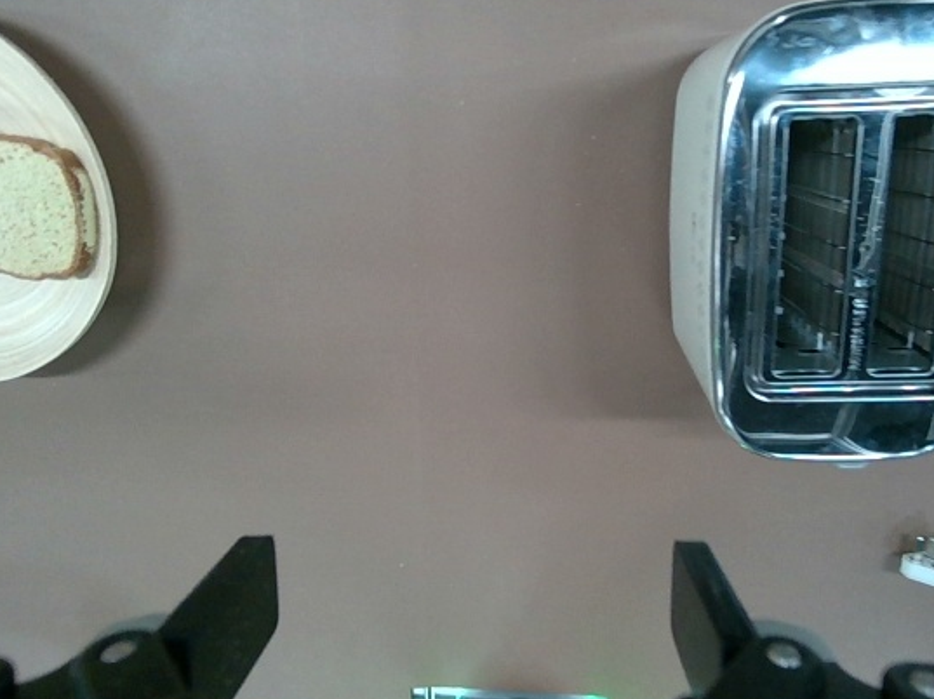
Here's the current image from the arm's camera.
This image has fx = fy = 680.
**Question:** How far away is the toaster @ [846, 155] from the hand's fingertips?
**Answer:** Roughly 29.6 centimeters.

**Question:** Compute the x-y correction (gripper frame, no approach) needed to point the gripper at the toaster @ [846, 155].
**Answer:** Right 18.2 centimeters, up 11.8 centimeters.

